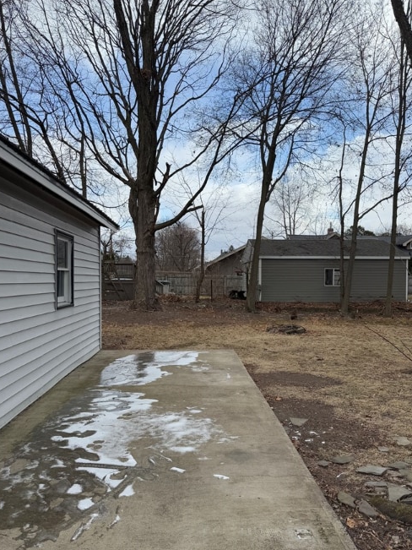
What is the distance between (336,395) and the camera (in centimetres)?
599

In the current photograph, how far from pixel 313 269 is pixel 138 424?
2178cm

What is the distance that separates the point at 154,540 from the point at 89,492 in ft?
2.44

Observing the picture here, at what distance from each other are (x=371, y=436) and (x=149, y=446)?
7.26 ft

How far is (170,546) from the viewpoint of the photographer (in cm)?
231

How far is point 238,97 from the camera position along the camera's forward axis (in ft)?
59.8

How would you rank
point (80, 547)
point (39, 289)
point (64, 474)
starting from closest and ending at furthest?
1. point (80, 547)
2. point (64, 474)
3. point (39, 289)

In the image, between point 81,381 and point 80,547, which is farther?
point 81,381

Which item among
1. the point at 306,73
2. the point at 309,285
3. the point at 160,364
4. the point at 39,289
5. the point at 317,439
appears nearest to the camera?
the point at 317,439

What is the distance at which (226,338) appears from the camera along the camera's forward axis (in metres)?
12.3

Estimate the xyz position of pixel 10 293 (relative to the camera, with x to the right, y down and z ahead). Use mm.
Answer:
(-1958, 190, 4531)

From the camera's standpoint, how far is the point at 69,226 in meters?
6.83

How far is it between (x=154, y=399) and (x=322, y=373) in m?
3.46

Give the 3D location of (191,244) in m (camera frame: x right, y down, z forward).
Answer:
(-1.63, -3.34, 49.88)

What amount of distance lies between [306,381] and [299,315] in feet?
40.5

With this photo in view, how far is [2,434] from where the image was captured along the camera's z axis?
4099mm

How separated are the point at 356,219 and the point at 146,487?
17916 mm

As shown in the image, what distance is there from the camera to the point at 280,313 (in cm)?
1963

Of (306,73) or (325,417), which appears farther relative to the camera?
(306,73)

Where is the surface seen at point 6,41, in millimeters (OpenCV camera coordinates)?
(-7205, -8402, 16714)

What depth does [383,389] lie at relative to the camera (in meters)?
6.31

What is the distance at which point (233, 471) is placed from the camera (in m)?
3.25

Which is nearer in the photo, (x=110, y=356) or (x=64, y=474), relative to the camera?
(x=64, y=474)
